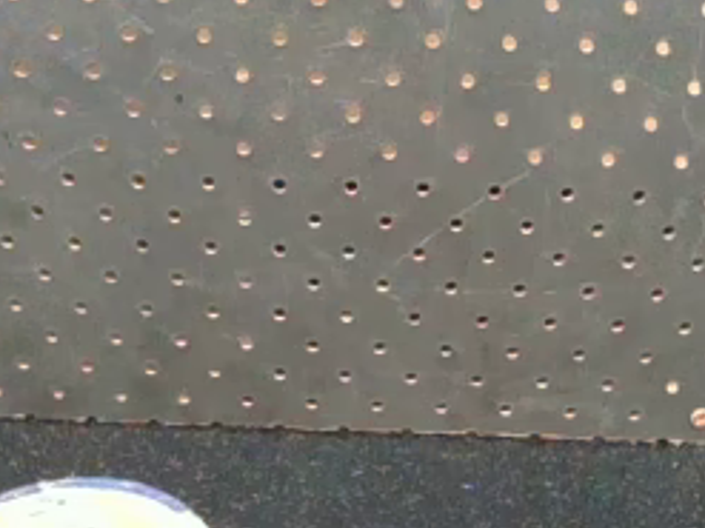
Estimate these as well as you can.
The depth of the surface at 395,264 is 34.7 cm.
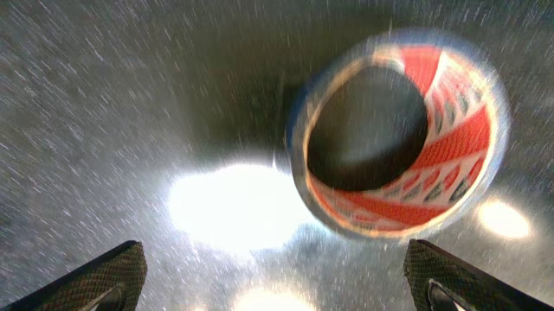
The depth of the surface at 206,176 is 16.8 cm.
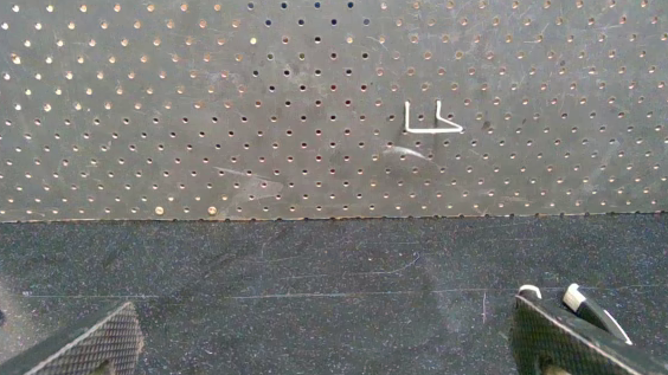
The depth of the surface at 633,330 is 28.5 cm.
